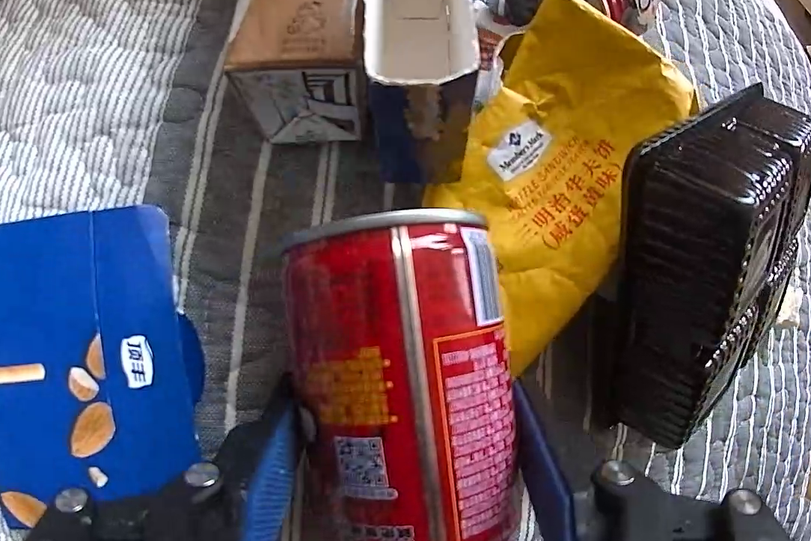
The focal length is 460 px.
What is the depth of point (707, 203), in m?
0.090
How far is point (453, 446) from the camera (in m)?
0.084
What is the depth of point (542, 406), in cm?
9.8
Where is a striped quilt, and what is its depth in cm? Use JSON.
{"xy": [75, 88], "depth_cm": 12.5}
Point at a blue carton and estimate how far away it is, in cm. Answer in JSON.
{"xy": [84, 355], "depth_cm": 10.0}
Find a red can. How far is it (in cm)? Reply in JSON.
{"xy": [391, 298], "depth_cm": 8.4}
